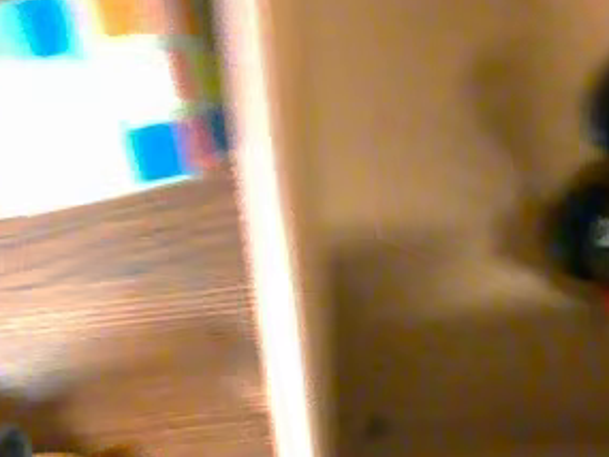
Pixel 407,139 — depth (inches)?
9.4 inches
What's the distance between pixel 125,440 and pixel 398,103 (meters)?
0.165 meters
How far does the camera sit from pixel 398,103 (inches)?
9.3 inches
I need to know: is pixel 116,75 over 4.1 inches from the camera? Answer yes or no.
Yes
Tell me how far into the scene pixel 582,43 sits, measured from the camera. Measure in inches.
8.8 inches
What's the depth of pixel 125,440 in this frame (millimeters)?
276 millimeters
